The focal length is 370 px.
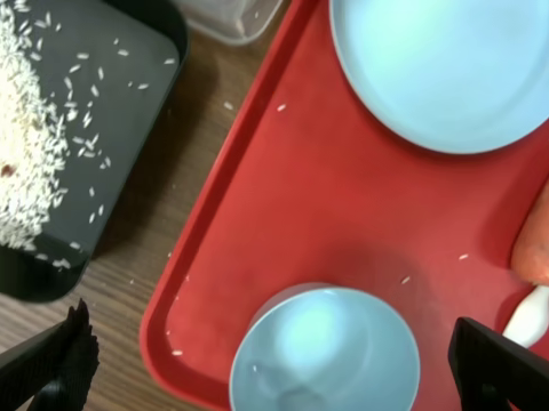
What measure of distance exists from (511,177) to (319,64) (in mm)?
168

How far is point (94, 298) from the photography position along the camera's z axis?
249 mm

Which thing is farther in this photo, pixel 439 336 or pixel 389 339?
pixel 439 336

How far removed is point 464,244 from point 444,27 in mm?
157

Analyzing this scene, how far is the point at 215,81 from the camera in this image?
244mm

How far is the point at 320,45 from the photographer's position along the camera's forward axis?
0.814 feet

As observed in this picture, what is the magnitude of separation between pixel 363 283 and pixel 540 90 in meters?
0.187

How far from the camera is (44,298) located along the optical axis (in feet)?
0.685

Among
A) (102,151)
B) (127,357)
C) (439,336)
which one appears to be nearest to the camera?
(102,151)

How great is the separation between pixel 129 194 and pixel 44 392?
7.03 inches

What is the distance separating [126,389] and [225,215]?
0.470 feet

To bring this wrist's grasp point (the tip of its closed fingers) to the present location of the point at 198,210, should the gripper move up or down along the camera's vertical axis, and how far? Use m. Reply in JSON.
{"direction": "up", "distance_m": 0.031}

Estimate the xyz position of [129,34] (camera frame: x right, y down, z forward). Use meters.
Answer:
(-0.091, -0.107, 0.231)

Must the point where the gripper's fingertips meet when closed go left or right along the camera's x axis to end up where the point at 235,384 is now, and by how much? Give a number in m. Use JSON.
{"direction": "left", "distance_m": 0.023}

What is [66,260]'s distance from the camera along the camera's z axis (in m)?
0.242

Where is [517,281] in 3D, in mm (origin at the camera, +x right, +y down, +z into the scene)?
(190, 60, 289)

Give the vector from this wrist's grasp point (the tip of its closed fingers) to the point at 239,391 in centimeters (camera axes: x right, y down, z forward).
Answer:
(-2.1, 8.5, 14.0)

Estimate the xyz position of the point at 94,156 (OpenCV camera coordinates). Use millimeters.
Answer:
(-116, -31, 236)

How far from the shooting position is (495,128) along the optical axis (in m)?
0.262

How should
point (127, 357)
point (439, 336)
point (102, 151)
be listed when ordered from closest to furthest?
point (102, 151), point (127, 357), point (439, 336)

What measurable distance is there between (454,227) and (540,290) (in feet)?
0.292

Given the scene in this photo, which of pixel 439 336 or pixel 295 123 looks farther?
pixel 439 336

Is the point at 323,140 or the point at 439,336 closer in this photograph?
the point at 323,140

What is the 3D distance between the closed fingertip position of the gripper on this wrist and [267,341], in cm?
17.7

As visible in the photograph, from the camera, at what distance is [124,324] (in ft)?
0.833

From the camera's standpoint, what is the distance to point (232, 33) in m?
0.236

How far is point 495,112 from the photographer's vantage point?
26.6 centimetres
